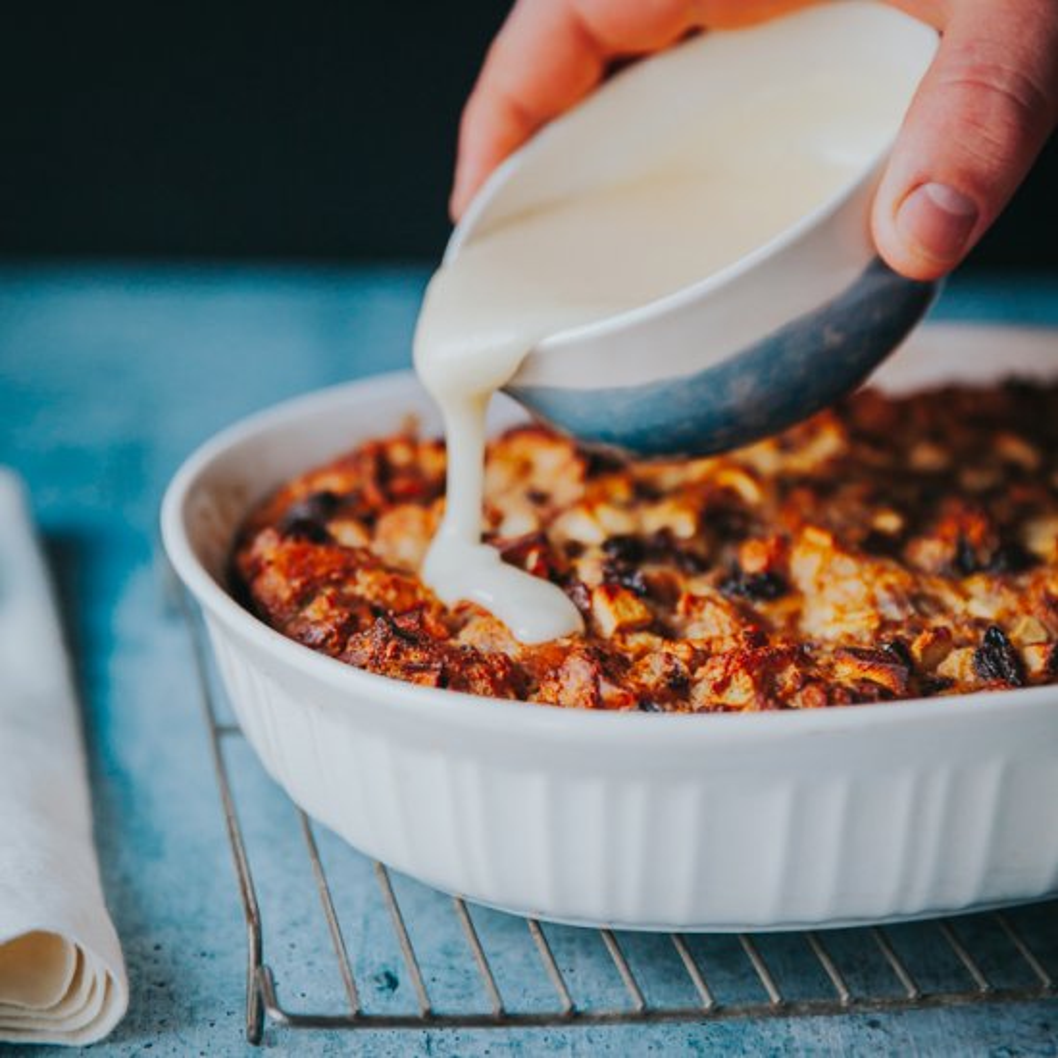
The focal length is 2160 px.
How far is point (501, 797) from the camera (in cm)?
41.5
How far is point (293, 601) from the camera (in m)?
0.474
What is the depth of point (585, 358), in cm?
45.9
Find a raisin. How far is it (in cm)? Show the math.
Location: (999, 658)
Edges: (983, 635), (1016, 685)
Size in the image = sqrt((1016 - 983)^2 + (685 - 635)^2) = 60 px
Actual size: about 1.2 cm
Distance = focal length * actual size / size in the image = 2160 * 1.2 / 60 = 43.2 cm
